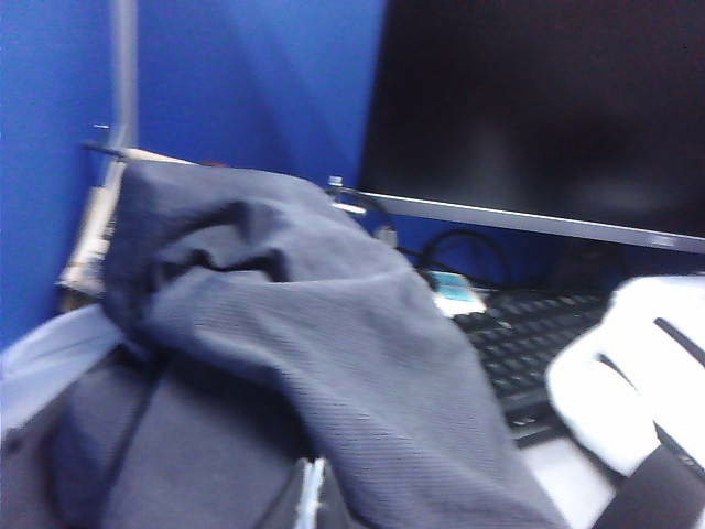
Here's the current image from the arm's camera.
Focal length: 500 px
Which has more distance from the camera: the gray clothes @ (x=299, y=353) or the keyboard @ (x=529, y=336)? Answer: the keyboard
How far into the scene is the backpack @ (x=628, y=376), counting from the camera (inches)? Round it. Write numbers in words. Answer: fourteen inches
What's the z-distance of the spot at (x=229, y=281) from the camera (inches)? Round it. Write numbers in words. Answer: nine inches
